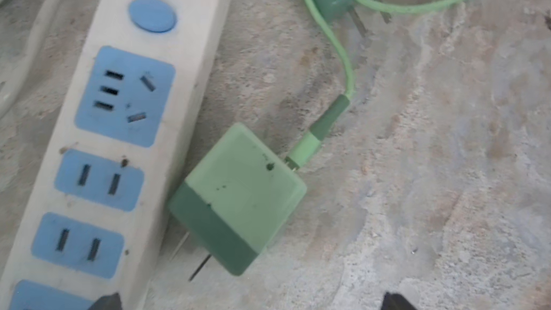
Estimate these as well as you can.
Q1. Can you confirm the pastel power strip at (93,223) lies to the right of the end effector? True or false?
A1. false

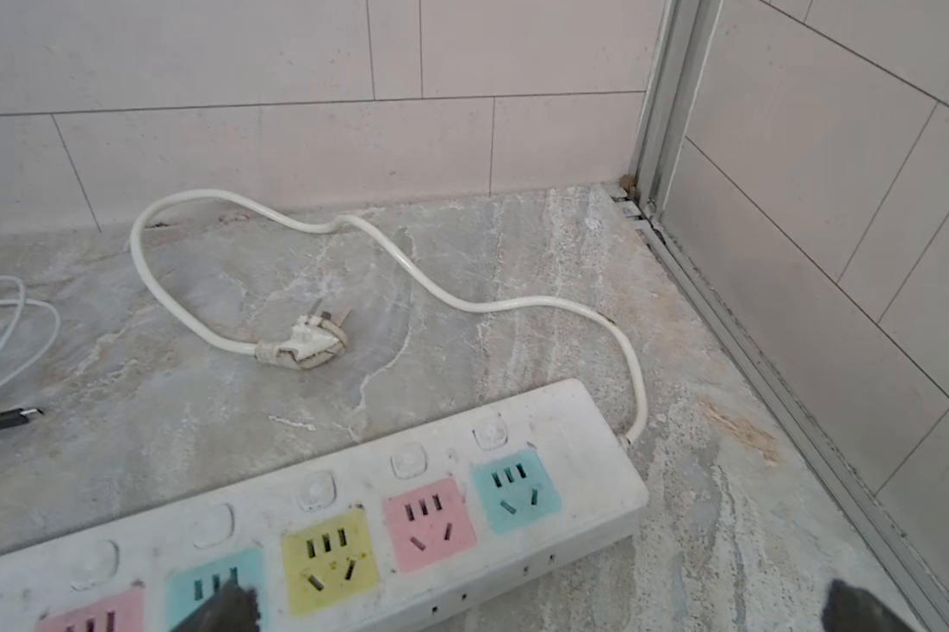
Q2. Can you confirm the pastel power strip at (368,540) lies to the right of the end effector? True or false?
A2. false

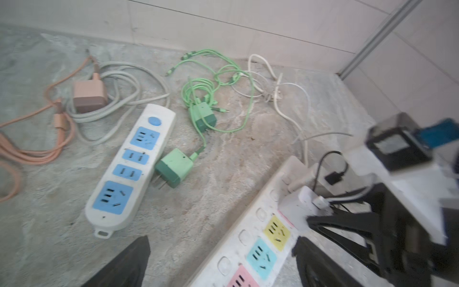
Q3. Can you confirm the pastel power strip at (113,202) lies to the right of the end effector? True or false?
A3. false

